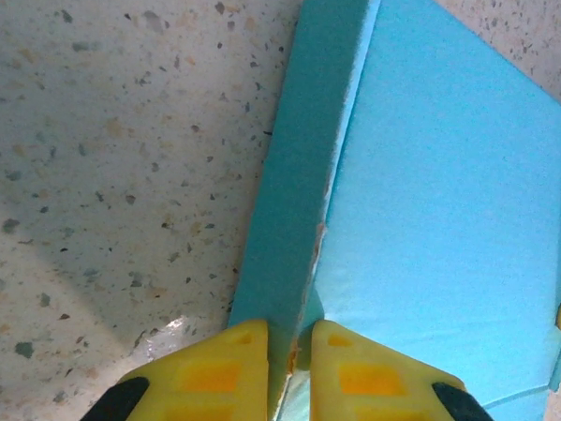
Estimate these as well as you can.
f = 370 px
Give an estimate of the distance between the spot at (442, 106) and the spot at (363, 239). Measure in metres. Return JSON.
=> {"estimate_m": 0.047}
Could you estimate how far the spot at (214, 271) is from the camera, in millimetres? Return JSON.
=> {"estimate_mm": 104}
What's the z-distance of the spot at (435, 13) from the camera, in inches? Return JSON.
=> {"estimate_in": 3.8}
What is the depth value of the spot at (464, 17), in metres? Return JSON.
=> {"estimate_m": 0.137}
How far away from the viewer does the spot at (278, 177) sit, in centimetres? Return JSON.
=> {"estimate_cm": 9.8}
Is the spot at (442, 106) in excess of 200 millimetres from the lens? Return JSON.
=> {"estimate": false}
